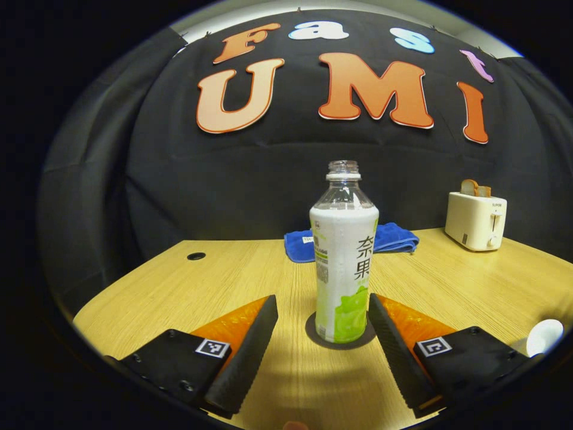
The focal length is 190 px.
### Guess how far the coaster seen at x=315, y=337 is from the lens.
0.190 m

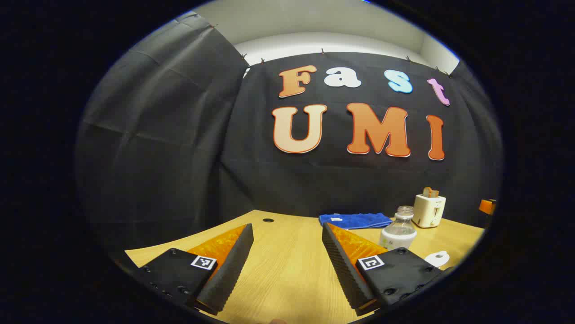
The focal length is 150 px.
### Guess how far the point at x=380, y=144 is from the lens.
0.639 m

